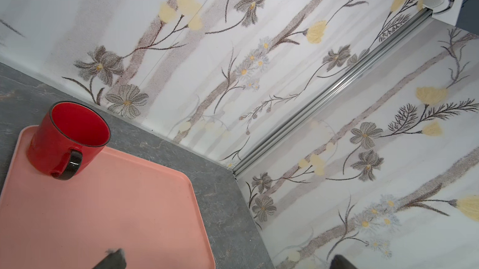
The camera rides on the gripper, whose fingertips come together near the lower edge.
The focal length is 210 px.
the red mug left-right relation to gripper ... left
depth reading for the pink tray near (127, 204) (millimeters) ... 401
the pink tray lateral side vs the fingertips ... left
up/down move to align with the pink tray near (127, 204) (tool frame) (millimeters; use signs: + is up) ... -190
